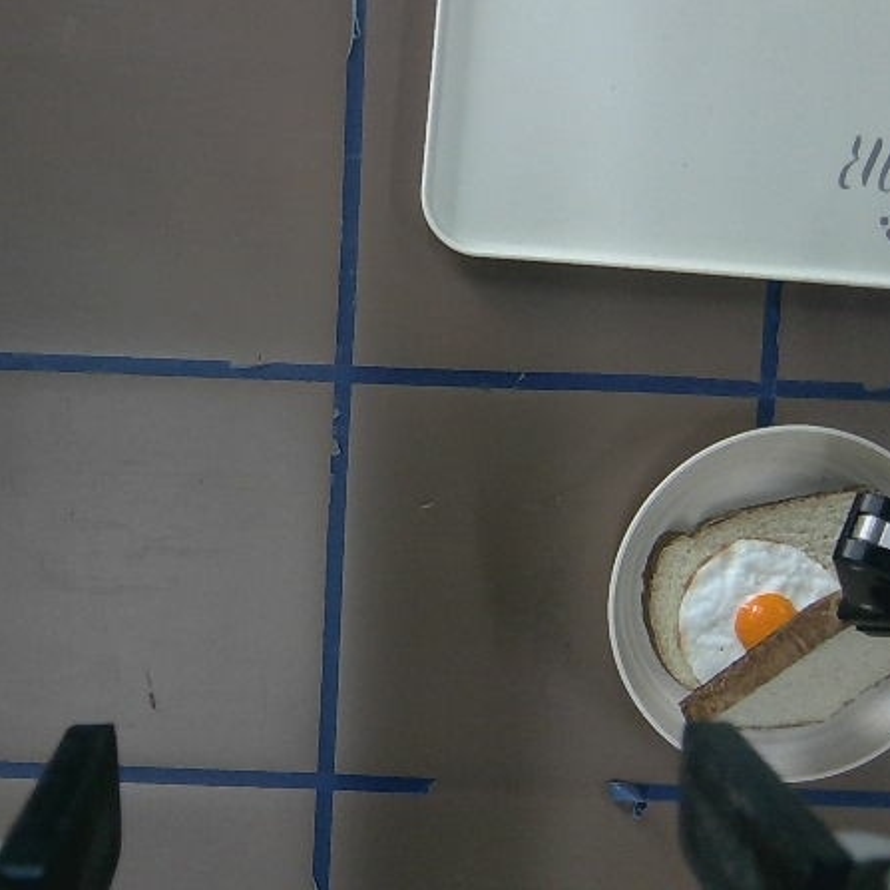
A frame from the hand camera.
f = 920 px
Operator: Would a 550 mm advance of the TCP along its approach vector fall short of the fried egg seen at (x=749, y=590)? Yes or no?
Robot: No
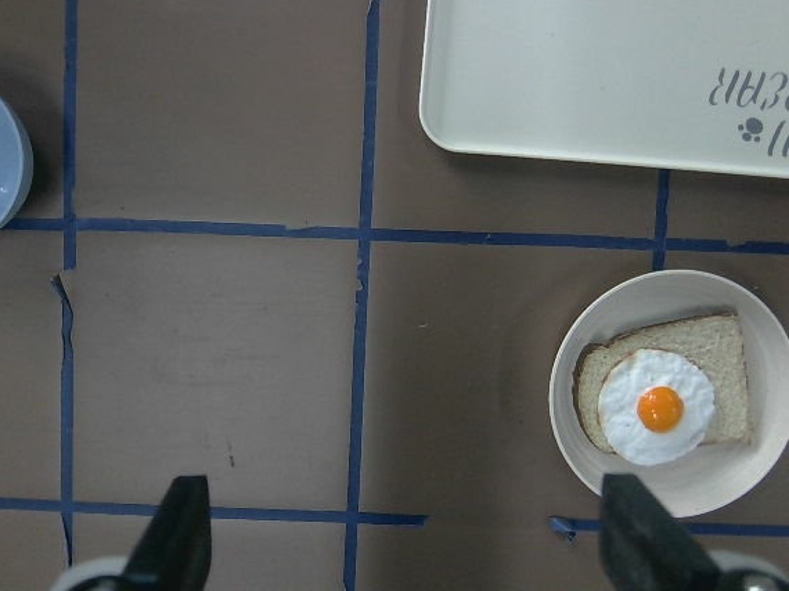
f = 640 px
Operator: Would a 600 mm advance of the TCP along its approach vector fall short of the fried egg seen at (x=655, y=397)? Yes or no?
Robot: No
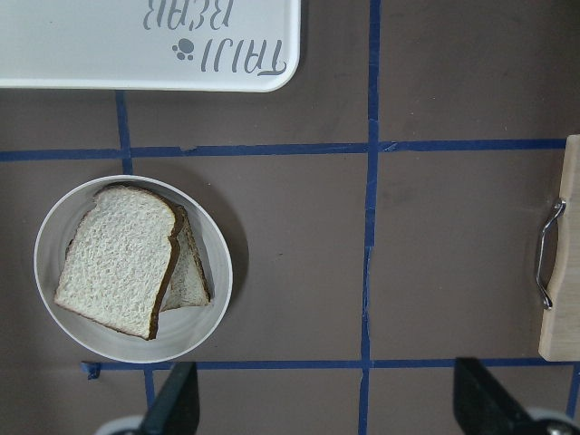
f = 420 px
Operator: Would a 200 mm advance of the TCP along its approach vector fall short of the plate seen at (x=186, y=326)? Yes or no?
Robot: Yes
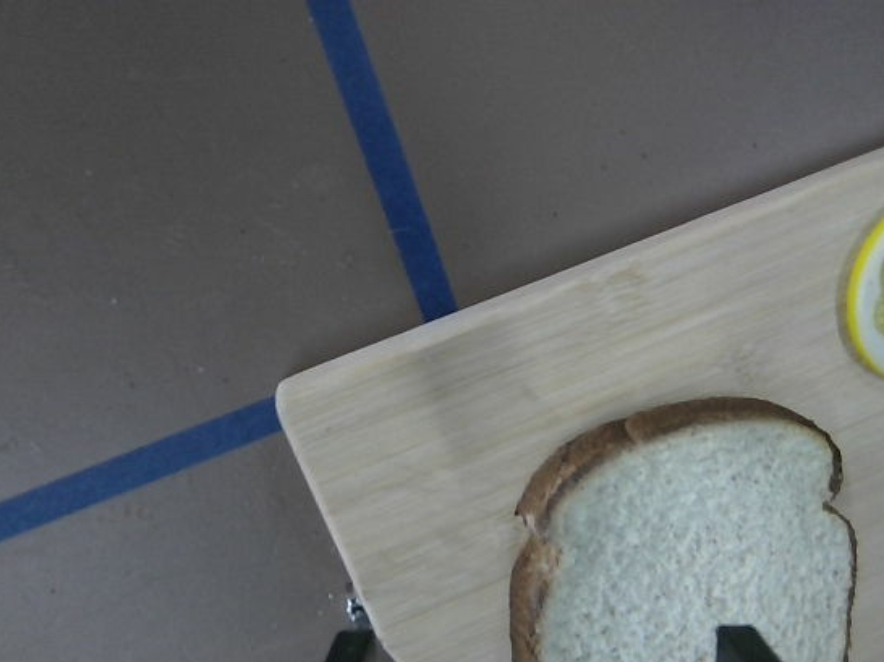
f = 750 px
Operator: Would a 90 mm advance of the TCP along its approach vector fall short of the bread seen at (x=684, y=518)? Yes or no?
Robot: No
